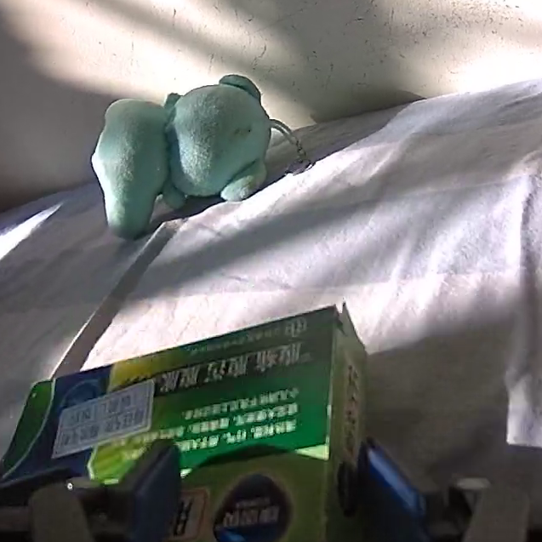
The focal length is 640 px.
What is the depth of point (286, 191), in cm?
34.2
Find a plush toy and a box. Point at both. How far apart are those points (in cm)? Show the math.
Plush toy: pixel (197, 145), depth ~ 35.0 cm
Box: pixel (263, 409), depth ~ 14.7 cm
Gap in the image plane ~ 12.5 cm
Depth gap = 35.0 - 14.7 = 20.3 cm
Total distance = sqrt(gap in the image plane**2 + depth gap**2) = sqrt(12.5**2 + 20.3**2) = 23.8 cm
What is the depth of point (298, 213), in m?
0.31
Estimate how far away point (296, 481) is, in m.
0.13
